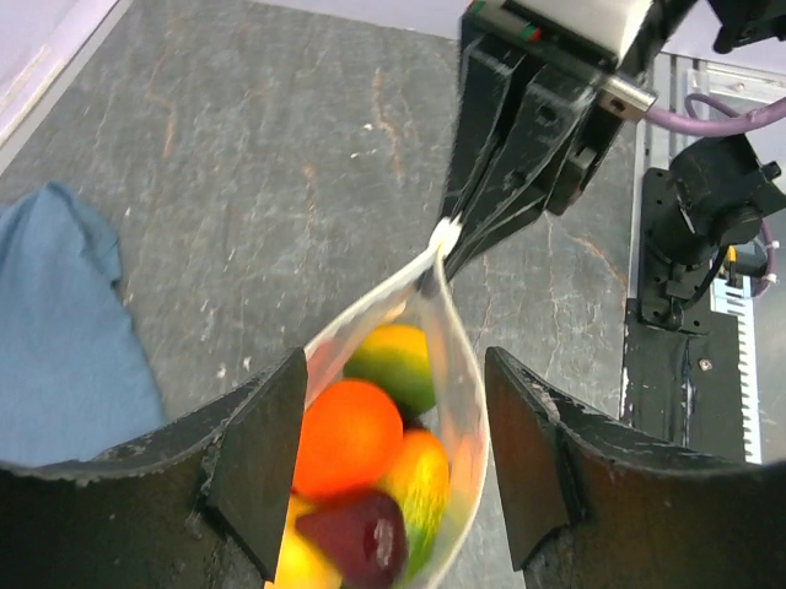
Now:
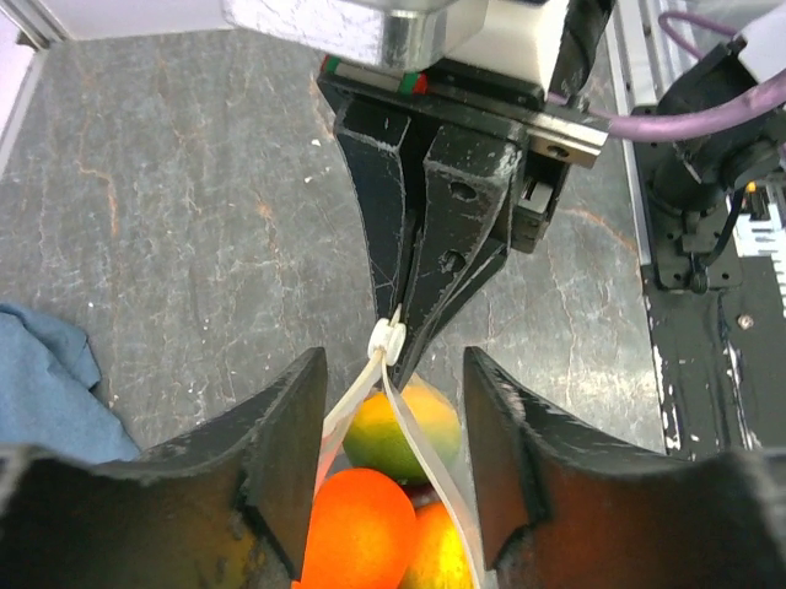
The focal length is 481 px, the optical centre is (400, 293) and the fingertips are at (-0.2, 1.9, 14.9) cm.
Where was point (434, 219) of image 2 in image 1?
[514, 139]
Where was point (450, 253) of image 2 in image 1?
[515, 173]
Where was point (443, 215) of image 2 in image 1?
[523, 136]
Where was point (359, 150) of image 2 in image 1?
[478, 72]
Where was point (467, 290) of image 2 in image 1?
[505, 227]
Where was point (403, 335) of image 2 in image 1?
[457, 236]
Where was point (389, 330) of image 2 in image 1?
[449, 228]
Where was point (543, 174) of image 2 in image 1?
[592, 141]
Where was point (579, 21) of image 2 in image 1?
[645, 39]
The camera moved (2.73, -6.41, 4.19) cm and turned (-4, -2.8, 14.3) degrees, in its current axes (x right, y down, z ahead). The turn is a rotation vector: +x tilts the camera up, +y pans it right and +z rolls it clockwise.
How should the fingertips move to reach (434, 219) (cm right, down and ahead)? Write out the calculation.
In image 1: (514, 139)
Lens distortion: small
Without the rotation = (514, 139) rotated by (4, 2.8, -14.3) degrees = (495, 72)
Disparity in y = 72 - 219 = -147 px
Pixels from centre = 72 - 293 = -221 px
Depth = (focal length × move down - pixels from centre × move ahead) / disparity = (481 × (-6.41) - (-221) × 4.19) / (-147) = (-3083.21 - (-925.99)) / (-147) = -2157.22 / (-147) = 14.7 cm
Right of the camera = (x - centre x) × depth / focal length = (434 - 400) × 14.7 / 481 = 1.0 cm
Down from the camera = (y - centre y) × depth / focal length = (219 - 293) × 14.7 / 481 = -2.3 cm
Offset = (right, down, depth) - fingertips = (1.0, -2.3, 14.7) - (-0.2, 1.9, 14.9) = (1.2, -4.2, -0.2) cm
If I closed now, would that point be between the fingertips? no
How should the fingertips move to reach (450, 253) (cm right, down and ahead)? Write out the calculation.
In image 1: (515, 173)
Lens distortion: small
Without the rotation = (515, 173) rotated by (4, 2.8, -14.3) degrees = (504, 107)
Disparity in y = 107 - 253 = -146 px
Pixels from centre = 107 - 293 = -186 px
Depth = (focal length × move down - pixels from centre × move ahead) / disparity = (481 × (-6.41) - (-186) × 4.19) / (-146) = (-3083.21 - (-779.34)) / (-146) = -2303.87 / (-146) = 15.8 cm
Right of the camera = (x - centre x) × depth / focal length = (450 - 400) × 15.8 / 481 = 1.6 cm
Down from the camera = (y - centre y) × depth / focal length = (253 - 293) × 15.8 / 481 = -1.3 cm
Offset = (right, down, depth) - fingertips = (1.6, -1.3, 15.8) - (-0.2, 1.9, 14.9) = (1.8, -3.2, 0.9) cm
If I closed now, would that point be between the fingertips? no
